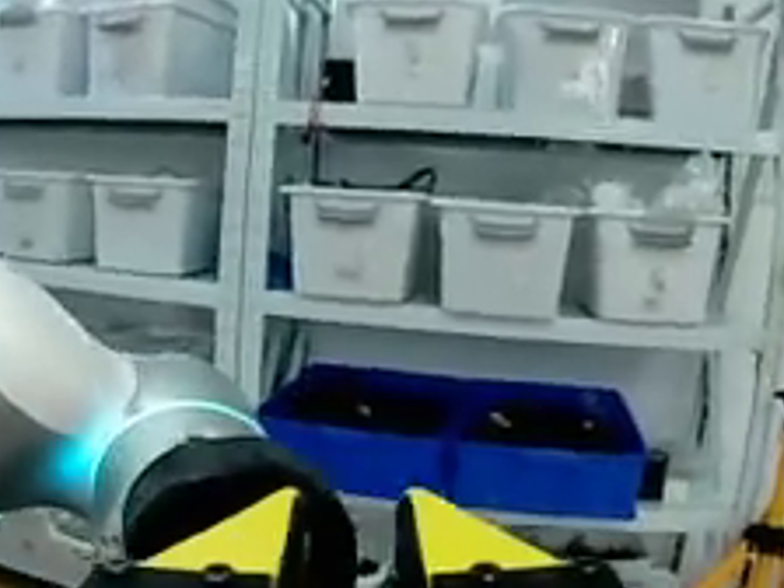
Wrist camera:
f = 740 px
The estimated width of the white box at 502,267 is 9.6 in.
